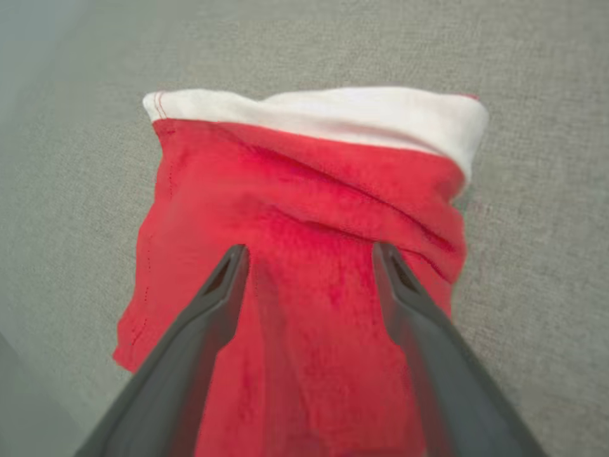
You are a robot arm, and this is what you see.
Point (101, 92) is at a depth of 11.5 inches.
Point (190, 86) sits 9.5 inches from the camera.
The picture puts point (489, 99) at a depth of 6.1 inches.
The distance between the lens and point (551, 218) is 5.1 inches.
